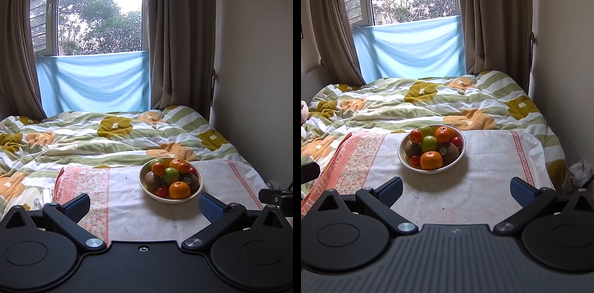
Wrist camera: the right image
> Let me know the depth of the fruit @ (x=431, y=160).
About 0.425 meters.
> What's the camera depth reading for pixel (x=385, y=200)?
About 0.102 meters.
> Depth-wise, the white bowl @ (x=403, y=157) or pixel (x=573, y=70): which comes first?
The white bowl @ (x=403, y=157).
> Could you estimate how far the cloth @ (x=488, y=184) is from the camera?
About 0.413 meters.
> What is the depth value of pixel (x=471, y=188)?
About 0.410 meters.
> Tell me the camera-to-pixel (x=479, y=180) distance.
About 0.428 meters.
